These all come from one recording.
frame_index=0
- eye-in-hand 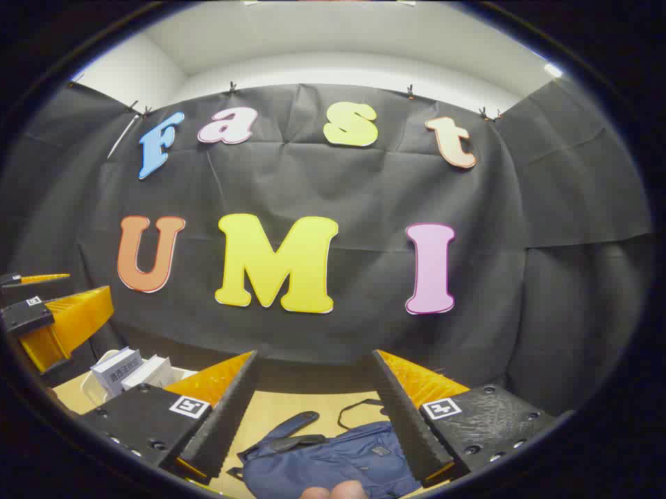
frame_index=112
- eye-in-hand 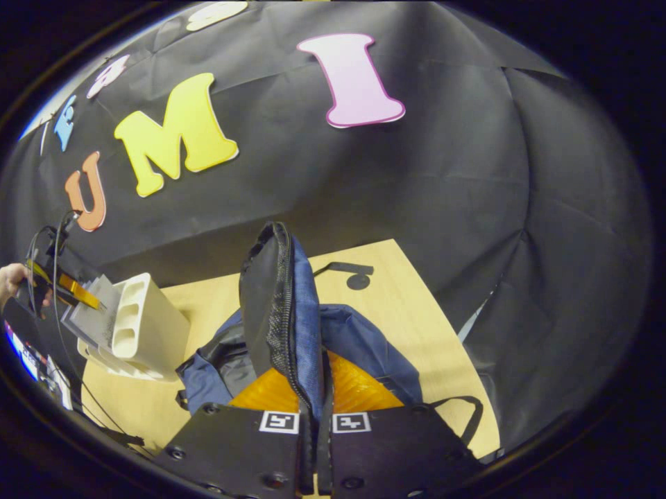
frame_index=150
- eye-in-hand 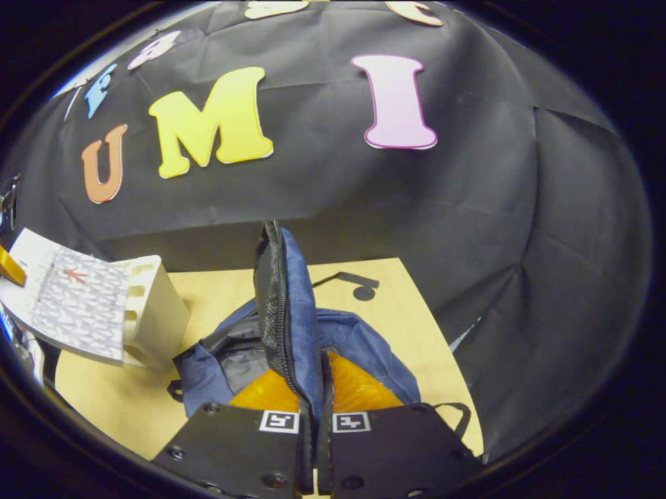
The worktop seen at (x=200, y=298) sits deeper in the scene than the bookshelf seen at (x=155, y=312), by 0.224 m.
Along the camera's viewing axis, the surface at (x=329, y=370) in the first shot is 0.601 m out.
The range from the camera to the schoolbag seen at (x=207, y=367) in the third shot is 0.315 m.
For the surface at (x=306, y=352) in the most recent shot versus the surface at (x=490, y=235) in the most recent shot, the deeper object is the surface at (x=490, y=235) in the most recent shot.
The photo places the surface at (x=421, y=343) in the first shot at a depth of 0.643 m.
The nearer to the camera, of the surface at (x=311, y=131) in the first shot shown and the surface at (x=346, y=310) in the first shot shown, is the surface at (x=346, y=310) in the first shot shown.
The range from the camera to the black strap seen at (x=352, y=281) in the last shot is 0.610 m.
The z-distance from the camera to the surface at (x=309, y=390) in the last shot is 0.081 m.
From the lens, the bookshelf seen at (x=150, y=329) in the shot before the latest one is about 0.319 m away.
